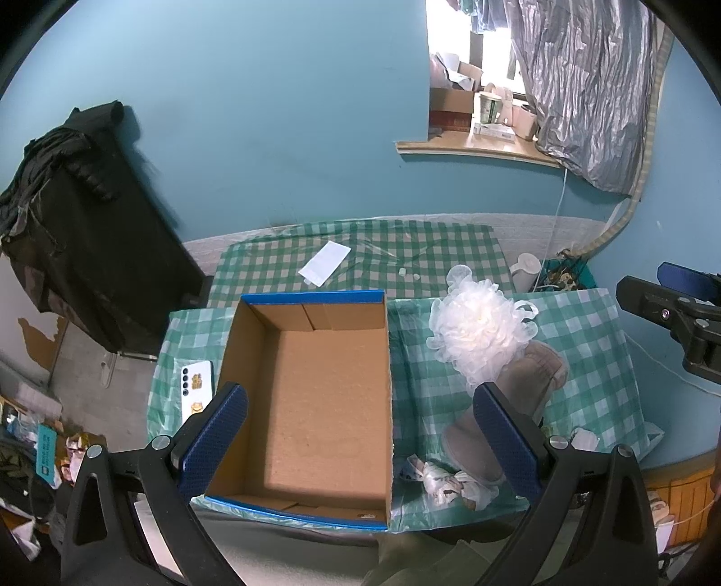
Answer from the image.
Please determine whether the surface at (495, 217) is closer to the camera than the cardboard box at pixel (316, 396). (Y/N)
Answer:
N.
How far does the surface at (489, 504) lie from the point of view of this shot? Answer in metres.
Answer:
0.291 metres.
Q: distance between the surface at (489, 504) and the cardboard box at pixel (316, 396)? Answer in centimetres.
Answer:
32.1 centimetres.
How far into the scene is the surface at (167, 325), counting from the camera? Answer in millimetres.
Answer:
1007 millimetres.
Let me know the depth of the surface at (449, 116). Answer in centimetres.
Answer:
75.4 centimetres.
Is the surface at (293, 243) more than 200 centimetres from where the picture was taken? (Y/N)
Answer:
N.
